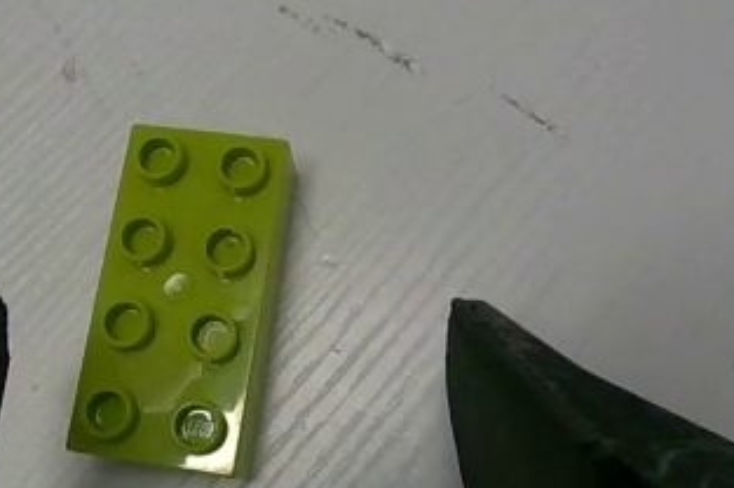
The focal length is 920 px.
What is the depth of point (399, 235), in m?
0.187
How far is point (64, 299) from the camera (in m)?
0.192
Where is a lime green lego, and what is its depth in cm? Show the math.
Pixel: (186, 299)
Edges: (156, 463), (214, 135)
Apparent span = √((214 − 156)² + (463 − 135)²) = 333 px
True span ≈ 6.2 cm
Distance from the camera = focal length × true span ÷ apparent span = 920 × 6.2 ÷ 333 = 17.1 cm
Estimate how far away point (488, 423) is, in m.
0.121
